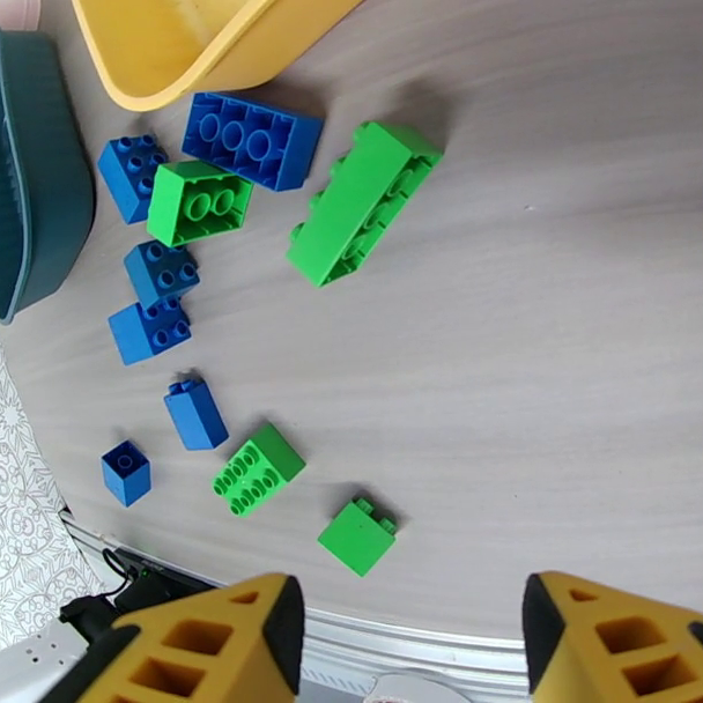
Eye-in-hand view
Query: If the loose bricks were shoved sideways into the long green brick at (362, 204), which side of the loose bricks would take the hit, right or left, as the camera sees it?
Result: right
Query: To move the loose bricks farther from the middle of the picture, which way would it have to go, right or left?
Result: left
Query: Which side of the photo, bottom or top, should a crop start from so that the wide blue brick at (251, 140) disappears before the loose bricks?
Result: top
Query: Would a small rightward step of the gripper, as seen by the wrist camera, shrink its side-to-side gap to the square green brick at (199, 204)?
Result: no
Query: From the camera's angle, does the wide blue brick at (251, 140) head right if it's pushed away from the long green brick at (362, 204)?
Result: no
